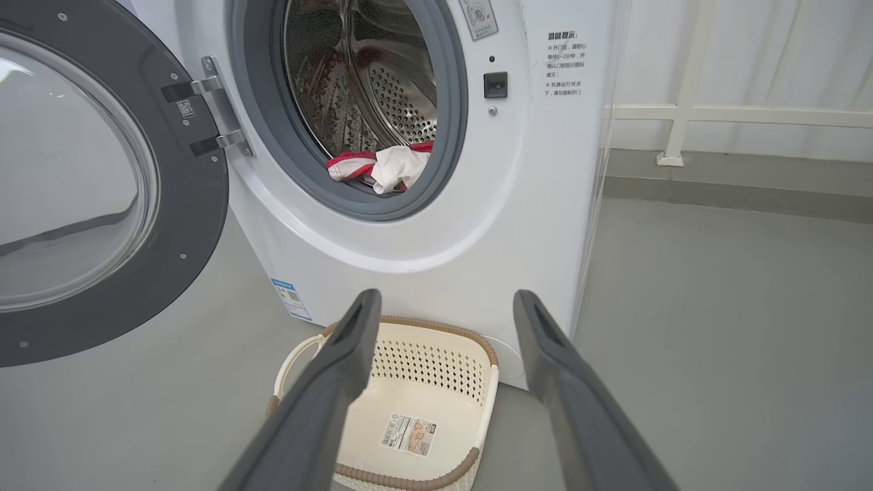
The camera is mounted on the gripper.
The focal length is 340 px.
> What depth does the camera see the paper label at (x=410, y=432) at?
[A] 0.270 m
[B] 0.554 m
B
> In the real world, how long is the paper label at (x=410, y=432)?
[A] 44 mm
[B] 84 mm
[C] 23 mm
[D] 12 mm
B
